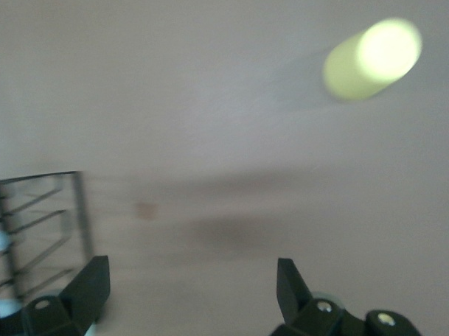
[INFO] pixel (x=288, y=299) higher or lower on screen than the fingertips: lower
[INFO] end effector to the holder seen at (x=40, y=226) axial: 25 cm
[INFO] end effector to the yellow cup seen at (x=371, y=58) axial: 13 cm
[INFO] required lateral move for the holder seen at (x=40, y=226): left
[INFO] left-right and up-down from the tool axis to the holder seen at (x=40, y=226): left: 24 cm, down: 7 cm
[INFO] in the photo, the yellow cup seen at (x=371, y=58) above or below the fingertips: above
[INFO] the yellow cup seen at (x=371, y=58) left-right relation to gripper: right
